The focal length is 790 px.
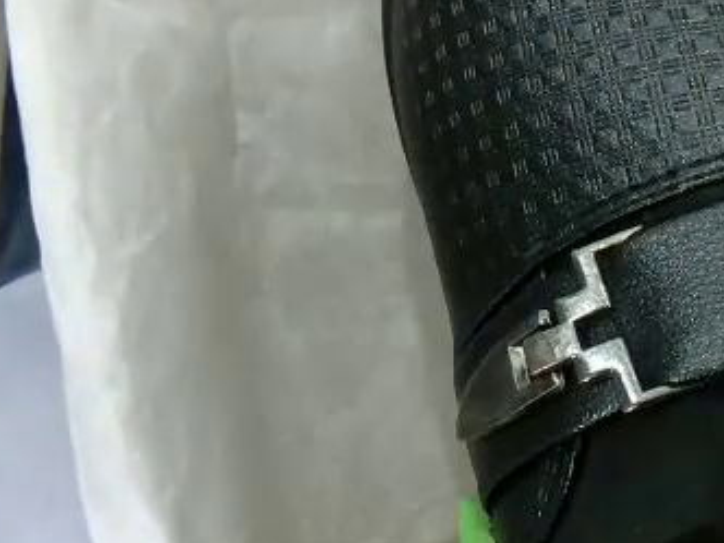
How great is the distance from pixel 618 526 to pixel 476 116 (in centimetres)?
6.5

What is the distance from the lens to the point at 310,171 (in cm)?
23.6

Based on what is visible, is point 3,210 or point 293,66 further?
point 3,210

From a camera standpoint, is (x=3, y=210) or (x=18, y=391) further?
(x=18, y=391)

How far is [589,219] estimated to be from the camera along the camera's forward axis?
10.5 cm

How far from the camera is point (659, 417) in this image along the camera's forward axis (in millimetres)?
95

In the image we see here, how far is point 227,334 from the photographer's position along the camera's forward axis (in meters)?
0.19

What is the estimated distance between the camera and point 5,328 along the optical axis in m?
1.24

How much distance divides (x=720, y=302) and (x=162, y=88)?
112mm

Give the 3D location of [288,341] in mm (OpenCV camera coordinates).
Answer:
(-21, 20, 229)

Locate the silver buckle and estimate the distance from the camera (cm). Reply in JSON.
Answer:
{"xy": [574, 352], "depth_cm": 10.3}

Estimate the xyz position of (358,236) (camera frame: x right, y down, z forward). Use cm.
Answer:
(-0.1, -1.0, 23.8)

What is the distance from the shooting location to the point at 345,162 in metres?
0.23

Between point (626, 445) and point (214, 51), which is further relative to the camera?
point (214, 51)

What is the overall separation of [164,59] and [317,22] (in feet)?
0.28

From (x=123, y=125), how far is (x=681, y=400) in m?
0.11

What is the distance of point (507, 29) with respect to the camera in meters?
0.12

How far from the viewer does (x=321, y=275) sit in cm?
23.6
